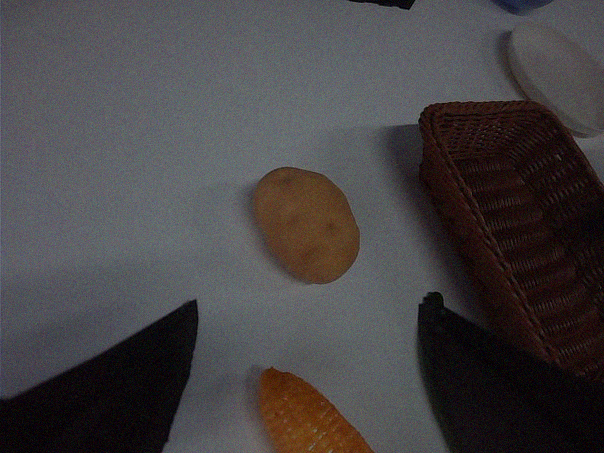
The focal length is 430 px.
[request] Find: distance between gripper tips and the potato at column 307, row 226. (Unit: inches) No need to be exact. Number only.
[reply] 6
